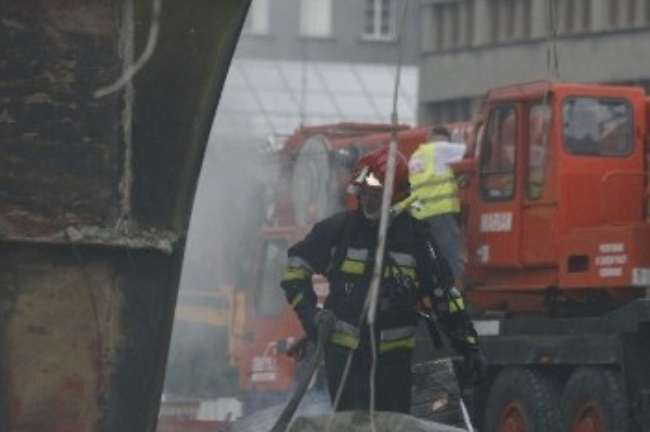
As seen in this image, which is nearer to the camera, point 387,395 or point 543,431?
point 387,395

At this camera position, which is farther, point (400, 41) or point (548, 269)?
point (548, 269)

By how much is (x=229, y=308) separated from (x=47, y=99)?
2826 centimetres

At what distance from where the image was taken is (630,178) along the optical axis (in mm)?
29050

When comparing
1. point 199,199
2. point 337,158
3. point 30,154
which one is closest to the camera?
point 30,154

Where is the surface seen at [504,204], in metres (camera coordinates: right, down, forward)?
(1.27, -0.08, 29.96)

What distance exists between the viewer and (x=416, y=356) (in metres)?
30.5

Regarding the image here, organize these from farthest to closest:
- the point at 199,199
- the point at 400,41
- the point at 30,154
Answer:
the point at 199,199
the point at 30,154
the point at 400,41

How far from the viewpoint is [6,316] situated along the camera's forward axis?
16.0 m

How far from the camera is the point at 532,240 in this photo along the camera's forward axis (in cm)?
2954

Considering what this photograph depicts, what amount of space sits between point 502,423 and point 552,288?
1248 millimetres

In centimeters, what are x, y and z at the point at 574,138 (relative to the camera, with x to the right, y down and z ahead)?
(171, -53, 2900)

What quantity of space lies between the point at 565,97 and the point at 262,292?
8.35m

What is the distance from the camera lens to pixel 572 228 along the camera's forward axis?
2902 centimetres

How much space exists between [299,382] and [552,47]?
467cm

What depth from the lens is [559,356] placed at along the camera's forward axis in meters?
28.7

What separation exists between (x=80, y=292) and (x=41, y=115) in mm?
717

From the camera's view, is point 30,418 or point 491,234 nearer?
point 30,418

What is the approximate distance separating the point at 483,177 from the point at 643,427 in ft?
12.0

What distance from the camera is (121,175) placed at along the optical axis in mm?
15897

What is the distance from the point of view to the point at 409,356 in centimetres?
2141

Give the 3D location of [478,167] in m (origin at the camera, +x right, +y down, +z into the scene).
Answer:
(1.10, -0.35, 30.29)

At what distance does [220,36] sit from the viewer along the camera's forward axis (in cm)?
1582
